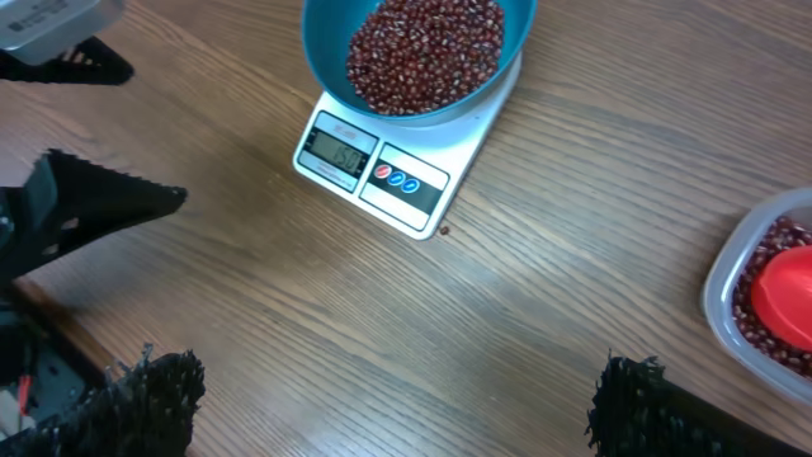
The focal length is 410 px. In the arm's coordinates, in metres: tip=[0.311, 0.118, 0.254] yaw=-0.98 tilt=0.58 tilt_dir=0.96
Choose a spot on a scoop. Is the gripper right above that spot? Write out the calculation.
Scoop: pixel (782, 286)
Going straight down, the gripper lands at: (477, 301)
Offset right in the picture ~ 0.189 m
Offset up in the picture ~ 0.016 m
Picture right, in the arm's axes = (cos(yaw), sin(yaw)) = (cos(-0.98), sin(-0.98)) = (0.557, -0.830)
Picture up, in the arm's axes = (-sin(yaw), cos(yaw)) = (0.830, 0.557)
Move = offset right * picture right + offset up * picture up = 0.189 * (0.557, -0.830) + 0.016 * (0.830, 0.557) = (0.119, -0.148) m
Target = tip + move = (0.311, 0.118) + (0.119, -0.148) = (0.430, -0.030) m
Distance to move = sqrt(0.119**2 + (-0.148)**2) = 0.190 m
Lined up (within 0.02 m)? 0.190 >= 0.02, so no
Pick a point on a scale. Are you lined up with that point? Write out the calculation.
Scale: pixel (390, 165)
Going straight down, the gripper lands at: (477, 301)
Offset right in the picture ~ -0.072 m
Offset up in the picture ~ 0.118 m
Picture right, in the arm's axes = (cos(yaw), sin(yaw)) = (cos(-0.98), sin(-0.98)) = (0.557, -0.830)
Picture up, in the arm's axes = (-sin(yaw), cos(yaw)) = (0.830, 0.557)
Move = offset right * picture right + offset up * picture up = -0.072 * (0.557, -0.830) + 0.118 * (0.830, 0.557) = (0.058, 0.125) m
Target = tip + move = (0.311, 0.118) + (0.058, 0.125) = (0.369, 0.243) m
Distance to move = sqrt(0.058**2 + 0.125**2) = 0.138 m
Lined up (within 0.02 m)? 0.138 >= 0.02, so no
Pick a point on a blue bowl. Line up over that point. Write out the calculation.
Blue bowl: pixel (336, 29)
Going straight down, the gripper lands at: (477, 301)
Offset right in the picture ~ -0.105 m
Offset up in the picture ~ 0.222 m
Picture right, in the arm's axes = (cos(yaw), sin(yaw)) = (cos(-0.98), sin(-0.98)) = (0.557, -0.830)
Picture up, in the arm's axes = (-sin(yaw), cos(yaw)) = (0.830, 0.557)
Move = offset right * picture right + offset up * picture up = -0.105 * (0.557, -0.830) + 0.222 * (0.830, 0.557) = (0.126, 0.211) m
Target = tip + move = (0.311, 0.118) + (0.126, 0.211) = (0.437, 0.329) m
Distance to move = sqrt(0.126**2 + 0.211**2) = 0.246 m
Lined up already (within 0.02 m)? 0.246 >= 0.02, so no
